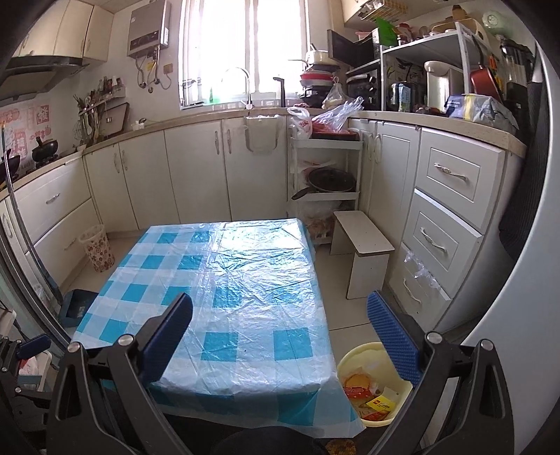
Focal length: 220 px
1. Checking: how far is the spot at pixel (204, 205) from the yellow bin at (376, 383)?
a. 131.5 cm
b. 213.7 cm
a
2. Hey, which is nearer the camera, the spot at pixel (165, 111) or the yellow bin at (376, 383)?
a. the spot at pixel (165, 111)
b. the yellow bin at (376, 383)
b
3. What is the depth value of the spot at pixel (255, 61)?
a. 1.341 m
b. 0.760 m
a
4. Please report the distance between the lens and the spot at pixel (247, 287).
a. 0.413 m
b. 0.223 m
a
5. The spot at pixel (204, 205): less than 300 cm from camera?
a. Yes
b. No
a
